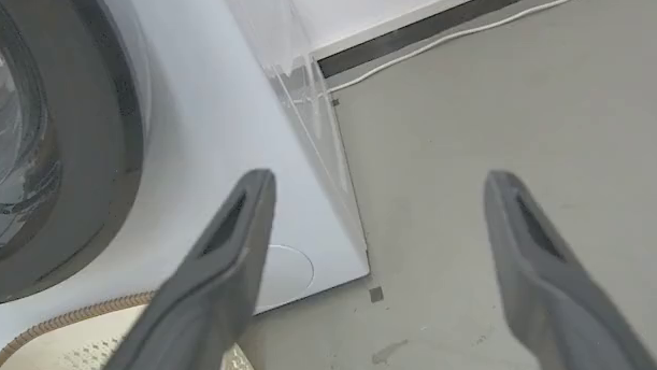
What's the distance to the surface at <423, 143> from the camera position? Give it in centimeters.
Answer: 83.9cm
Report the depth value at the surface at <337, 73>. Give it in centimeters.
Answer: 107.9cm
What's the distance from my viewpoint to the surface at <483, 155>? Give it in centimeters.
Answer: 76.5cm
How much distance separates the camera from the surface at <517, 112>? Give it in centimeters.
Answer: 80.3cm
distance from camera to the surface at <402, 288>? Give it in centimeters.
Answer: 66.4cm
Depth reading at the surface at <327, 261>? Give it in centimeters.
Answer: 62.9cm
